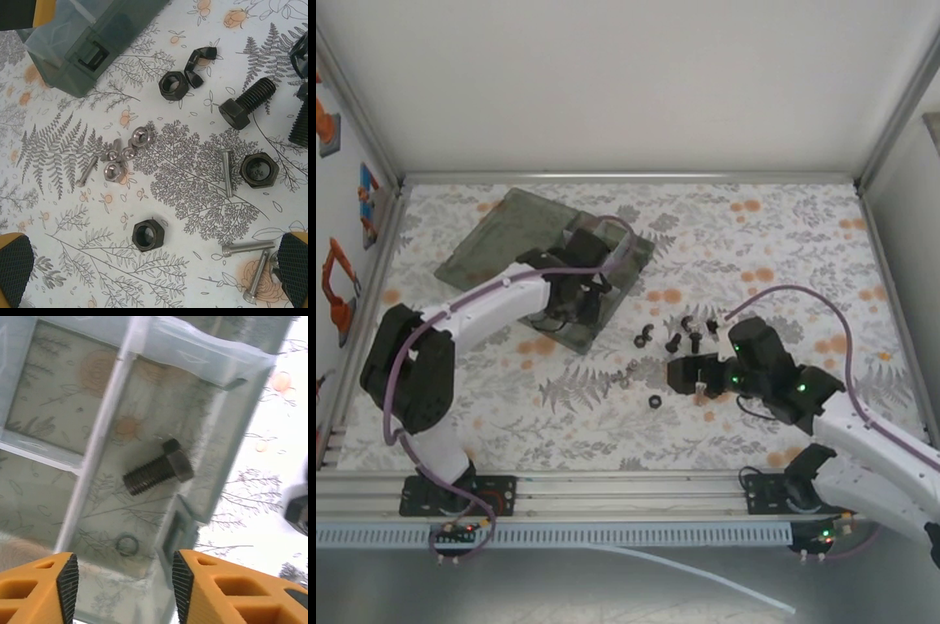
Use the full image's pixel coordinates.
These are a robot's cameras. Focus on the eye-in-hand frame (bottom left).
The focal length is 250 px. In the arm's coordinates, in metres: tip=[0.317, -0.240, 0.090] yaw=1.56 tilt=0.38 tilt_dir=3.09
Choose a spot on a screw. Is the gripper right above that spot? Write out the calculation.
Screw: at (156, 470)
Spot straight below the gripper: (124, 514)
Offset right in the picture: about 0.020 m
Offset up in the picture: about 0.031 m
Picture right, in the arm's axes = (cos(yaw), sin(yaw)) = (cos(1.56), sin(1.56)) = (0.011, 1.000)
Picture up, in the arm's axes = (-sin(yaw), cos(yaw)) = (-1.000, 0.011)
Move = offset right * picture right + offset up * picture up = 0.020 * (0.011, 1.000) + 0.031 * (-1.000, 0.011) = (-0.031, 0.020) m
New position = tip + move = (0.317, -0.240) + (-0.031, 0.020) = (0.286, -0.220) m
Length of the move = sqrt((-0.031)^2 + 0.020^2) = 0.037 m
Lined up (within 0.02 m)? 0.037 >= 0.02, so no
